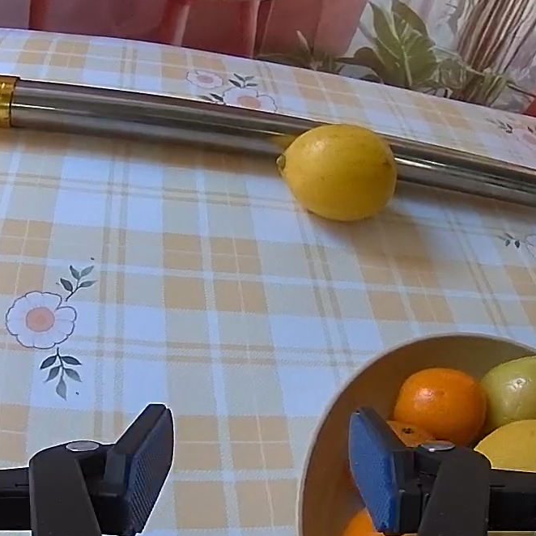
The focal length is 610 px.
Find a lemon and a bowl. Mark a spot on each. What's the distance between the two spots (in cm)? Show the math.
Lemon: pixel (338, 168), depth ≈ 31.2 cm
Bowl: pixel (329, 497), depth ≈ 20.7 cm
Gap in the image plane ≈ 13.7 cm
Depth gap = 31.2 − 20.7 = 10.5 cm
Distance = √(gap in the image plane² + depth gap²) = √(13.7² + 10.5²) = 17.3 cm
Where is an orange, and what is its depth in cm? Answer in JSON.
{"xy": [441, 402], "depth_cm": 23.5}
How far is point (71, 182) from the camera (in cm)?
31.6
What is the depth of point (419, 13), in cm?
72.0
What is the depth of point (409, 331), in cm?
30.4
